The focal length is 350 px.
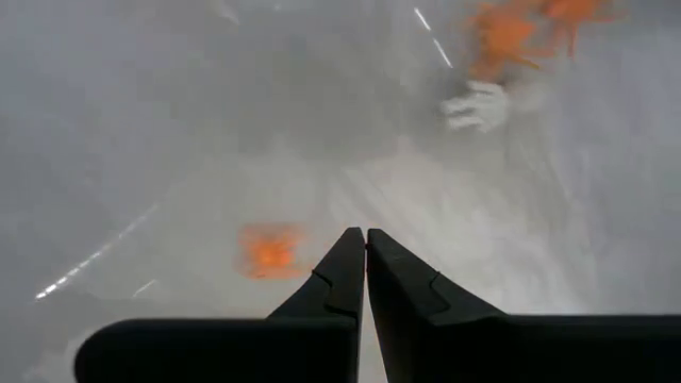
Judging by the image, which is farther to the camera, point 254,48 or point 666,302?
point 666,302

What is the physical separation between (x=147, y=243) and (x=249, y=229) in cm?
4.8

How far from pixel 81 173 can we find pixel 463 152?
0.157 m

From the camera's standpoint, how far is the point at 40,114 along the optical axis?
131 mm

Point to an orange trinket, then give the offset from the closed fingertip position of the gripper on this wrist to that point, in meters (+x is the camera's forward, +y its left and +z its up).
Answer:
[270,252], offset (0.048, 0.041, -0.010)

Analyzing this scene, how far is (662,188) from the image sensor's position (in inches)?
5.74

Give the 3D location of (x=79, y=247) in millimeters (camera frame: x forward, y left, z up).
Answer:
(156, 118, -26)

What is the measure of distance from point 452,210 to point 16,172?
183 millimetres

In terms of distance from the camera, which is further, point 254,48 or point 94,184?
point 94,184

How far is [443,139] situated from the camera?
0.136 meters

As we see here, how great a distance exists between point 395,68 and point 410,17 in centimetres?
1.7

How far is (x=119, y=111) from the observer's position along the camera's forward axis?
13.1cm

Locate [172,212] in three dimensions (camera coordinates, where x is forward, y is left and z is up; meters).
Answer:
(0.149, 0.071, -0.010)

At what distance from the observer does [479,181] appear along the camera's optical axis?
0.472ft

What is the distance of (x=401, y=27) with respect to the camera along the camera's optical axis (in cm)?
12.0

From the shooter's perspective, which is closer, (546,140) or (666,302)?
(546,140)

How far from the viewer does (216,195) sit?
14.6cm

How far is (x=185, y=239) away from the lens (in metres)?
0.155
